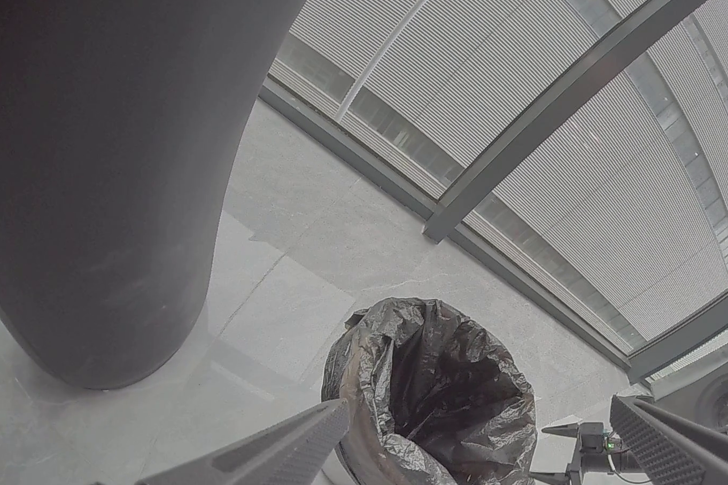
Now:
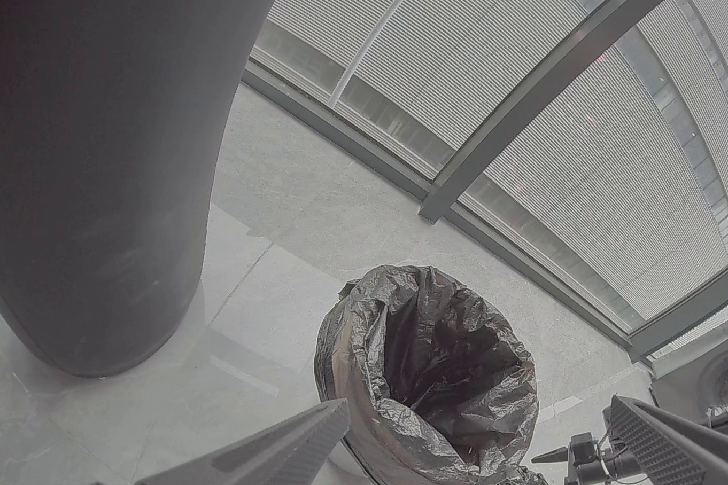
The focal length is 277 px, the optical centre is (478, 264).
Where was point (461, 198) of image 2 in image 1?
[465, 218]
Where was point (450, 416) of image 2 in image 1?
[450, 442]
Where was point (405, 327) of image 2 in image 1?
[409, 357]
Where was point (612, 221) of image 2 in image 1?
[614, 245]
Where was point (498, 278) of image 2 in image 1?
[500, 299]
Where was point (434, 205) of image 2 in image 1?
[439, 226]
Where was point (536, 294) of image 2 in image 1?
[536, 315]
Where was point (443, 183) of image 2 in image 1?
[448, 203]
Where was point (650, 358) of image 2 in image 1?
[649, 380]
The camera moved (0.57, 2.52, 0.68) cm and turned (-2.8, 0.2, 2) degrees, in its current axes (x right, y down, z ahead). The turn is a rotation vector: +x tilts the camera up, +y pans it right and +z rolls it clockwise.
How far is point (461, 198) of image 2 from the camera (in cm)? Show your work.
In image 1: (465, 218)
Lens distortion: small
With the camera's turn undone = (465, 218) rotated by (2.8, -0.2, -2) degrees = (462, 204)
Parallax in y = 204 - 198 = 6 px, too small to triangulate
Depth ~ 97.9 cm
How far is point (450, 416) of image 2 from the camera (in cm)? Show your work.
In image 1: (450, 442)
Lens distortion: too large to triangulate
Depth ~ 32.9 cm
